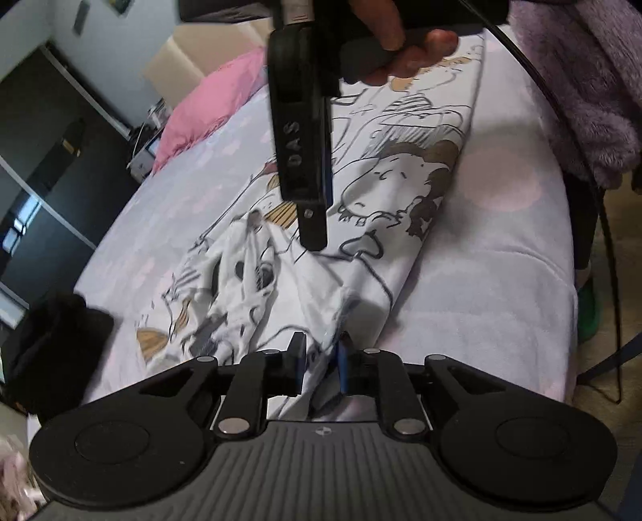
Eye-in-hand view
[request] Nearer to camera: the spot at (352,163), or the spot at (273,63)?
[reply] It looks like the spot at (273,63) is nearer.
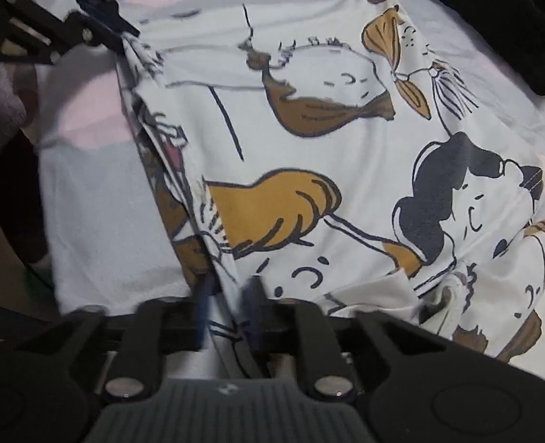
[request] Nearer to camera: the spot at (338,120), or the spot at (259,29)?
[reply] It looks like the spot at (338,120) is nearer.
